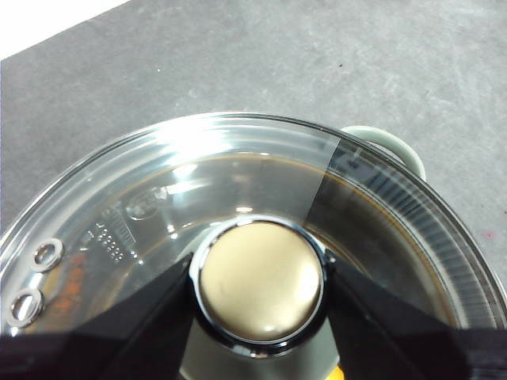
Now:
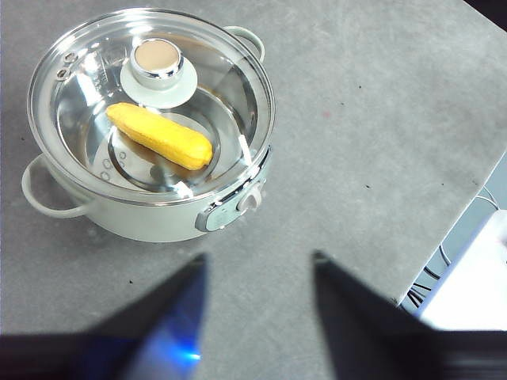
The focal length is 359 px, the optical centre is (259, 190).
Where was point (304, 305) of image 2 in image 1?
out of view
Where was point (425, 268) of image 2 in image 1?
out of view
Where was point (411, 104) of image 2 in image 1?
out of view
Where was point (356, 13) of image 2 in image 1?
[479, 69]
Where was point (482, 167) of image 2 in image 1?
out of view
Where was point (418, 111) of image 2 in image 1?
out of view
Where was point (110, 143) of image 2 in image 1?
hidden
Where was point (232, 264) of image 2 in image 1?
out of view
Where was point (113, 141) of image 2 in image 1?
hidden
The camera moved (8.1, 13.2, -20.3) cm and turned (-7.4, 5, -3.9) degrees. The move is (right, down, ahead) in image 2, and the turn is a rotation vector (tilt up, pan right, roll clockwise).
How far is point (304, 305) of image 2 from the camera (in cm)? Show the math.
Same point in image 1: out of view, so can't triangulate
Depth by eye ~ 44.6 cm
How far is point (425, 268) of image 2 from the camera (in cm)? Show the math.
Same point in image 1: out of view, so can't triangulate
Depth by eye ~ 49.7 cm
